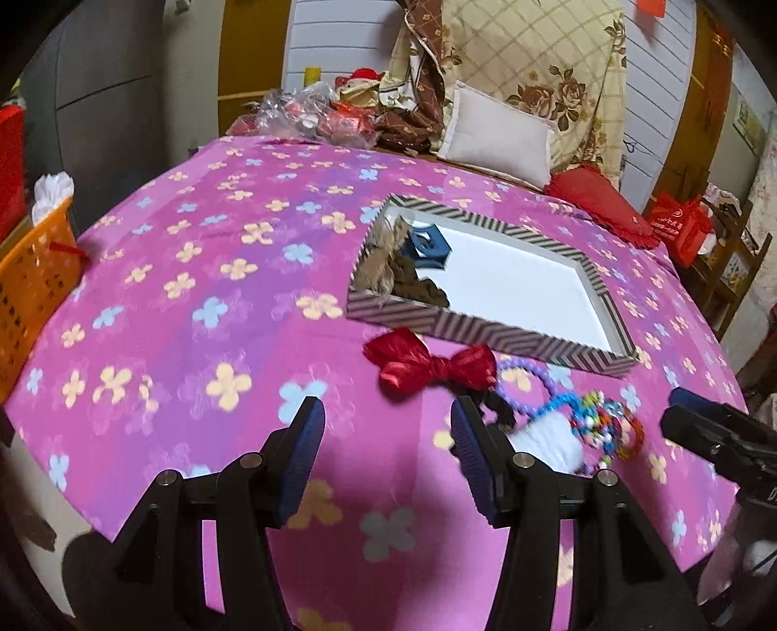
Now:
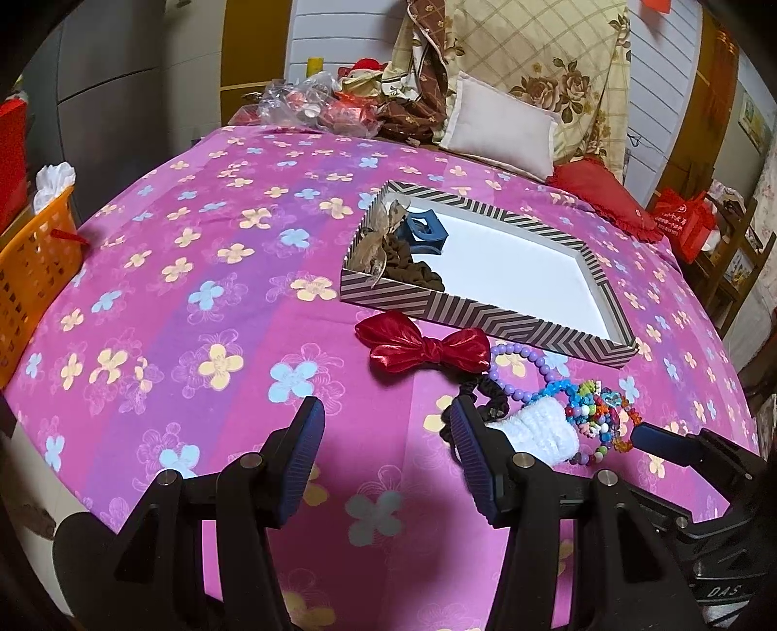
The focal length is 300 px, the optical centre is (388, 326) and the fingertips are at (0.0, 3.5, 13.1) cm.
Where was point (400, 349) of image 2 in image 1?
[409, 367]
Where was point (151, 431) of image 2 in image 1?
[159, 451]
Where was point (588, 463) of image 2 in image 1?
[592, 472]
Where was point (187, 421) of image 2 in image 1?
[196, 442]
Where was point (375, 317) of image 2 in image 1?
[383, 335]
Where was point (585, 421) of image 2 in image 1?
[589, 432]
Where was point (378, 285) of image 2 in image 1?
[386, 303]
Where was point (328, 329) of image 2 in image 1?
[335, 347]
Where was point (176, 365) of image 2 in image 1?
[182, 384]
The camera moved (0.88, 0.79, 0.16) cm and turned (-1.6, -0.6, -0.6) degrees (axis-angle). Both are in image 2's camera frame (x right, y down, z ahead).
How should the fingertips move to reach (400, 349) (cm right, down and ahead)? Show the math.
In image 1: (409, 367)
Lens distortion: small
Without the rotation = (409, 367) rotated by (1.6, 0.6, 0.6) degrees = (412, 359)
Disparity in x = 412 − 400 = 12 px
Pixels from centre = 412 − 388 = 24 px
Depth = (focal length × move right − pixels from centre × move ahead) ÷ disparity = (300 × 0.88 − 24 × 0.16) ÷ 12 = (264 − 3.84) ÷ 12 = 260.16 ÷ 12 = 21.7 cm
Right of the camera = (x − centre x) × depth ÷ focal length = (400 − 388) × 21.7 ÷ 300 = 0.9 cm
Down from the camera = (y − centre y) × depth ÷ focal length = (349 − 326) × 21.7 ÷ 300 = 1.7 cm
From the fingertips = (right, down, depth) − fingertips = (0.9, 1.7, 21.7) − (0.0, 3.5, 13.1) = (0.9, -1.8, 8.6) cm
Between the fingers? no
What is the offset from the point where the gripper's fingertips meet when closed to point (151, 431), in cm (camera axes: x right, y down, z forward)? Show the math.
In image 1: (159, 451)
Lens distortion: too large to triangulate
Depth by eye ≈ 16.0 cm
Right of the camera ≈ -17.7 cm
Down from the camera ≈ 7.9 cm
From the fingertips = (right, down, depth) − fingertips = (-17.7, 7.9, 16.0) − (0.0, 3.5, 13.1) = (-17.7, 4.4, 2.9) cm
Between the fingers? no
